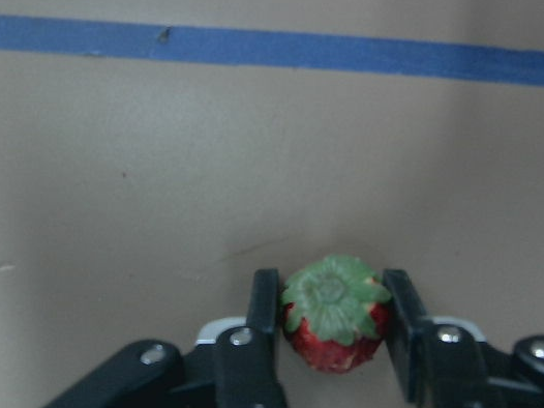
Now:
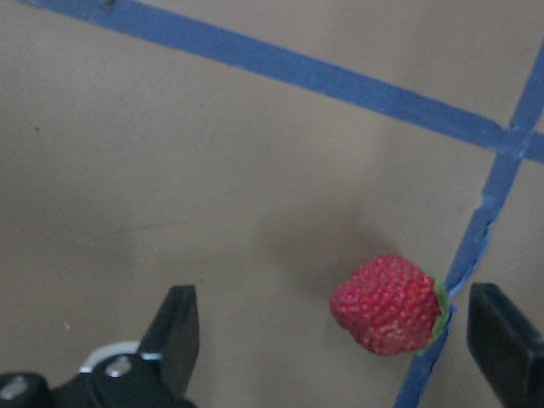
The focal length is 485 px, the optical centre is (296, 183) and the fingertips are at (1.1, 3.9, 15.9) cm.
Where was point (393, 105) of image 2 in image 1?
[481, 67]
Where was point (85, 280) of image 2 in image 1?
[198, 313]
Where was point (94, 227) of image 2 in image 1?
[196, 260]
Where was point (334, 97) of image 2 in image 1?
[413, 75]
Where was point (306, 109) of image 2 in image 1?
[385, 94]
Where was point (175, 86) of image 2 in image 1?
[245, 102]
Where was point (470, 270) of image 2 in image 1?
out of view
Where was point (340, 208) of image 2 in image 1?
[445, 194]
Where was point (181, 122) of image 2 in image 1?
[258, 138]
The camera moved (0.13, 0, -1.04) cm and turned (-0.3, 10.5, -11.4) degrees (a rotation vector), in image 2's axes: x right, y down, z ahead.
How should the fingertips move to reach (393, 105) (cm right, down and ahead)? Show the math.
In image 1: (481, 67)
Lens distortion: small
With the camera's turn undone = (481, 67) rotated by (0.3, -10.5, 11.4) degrees = (404, 99)
Shift in x = 404 - 393 = 11 px
Pixels from centre = 404 - 296 = 108 px
Depth = (focal length * move right - pixels from centre * move ahead) / shift = (485 * 0.13 - 108 * (-1.04)) / 11 = (63.05 - (-112.32)) / 11 = 175.37 / 11 = 15.9 cm
Right of the camera = (x - centre x) * depth / focal length = (393 - 296) * 15.9 / 485 = 3.2 cm
Down from the camera = (y - centre y) * depth / focal length = (105 - 183) * 15.9 / 485 = -2.6 cm
Offset = (right, down, depth) - fingertips = (3.2, -2.6, 15.9) - (1.1, 3.9, 15.9) = (2.1, -6.5, 0.0) cm
Between the fingers? no
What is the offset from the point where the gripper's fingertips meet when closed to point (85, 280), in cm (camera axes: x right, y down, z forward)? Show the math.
In image 1: (198, 313)
Lens distortion: small
With the camera's turn undone = (198, 313) rotated by (0.3, -10.5, 11.4) degrees = (76, 286)
Shift in x = 76 - 85 = -9 px, too small to triangulate
Estimated depth ~ 16.0 cm
Right of the camera = (x - centre x) * depth / focal length = (85 - 296) * 16.0 / 485 = -7.0 cm
Down from the camera = (y - centre y) * depth / focal length = (280 - 183) * 16.0 / 485 = 3.2 cm
Offset = (right, down, depth) - fingertips = (-7.0, 3.2, 16.0) - (1.1, 3.9, 15.9) = (-8.1, -0.7, 0.1) cm
Between the fingers? no
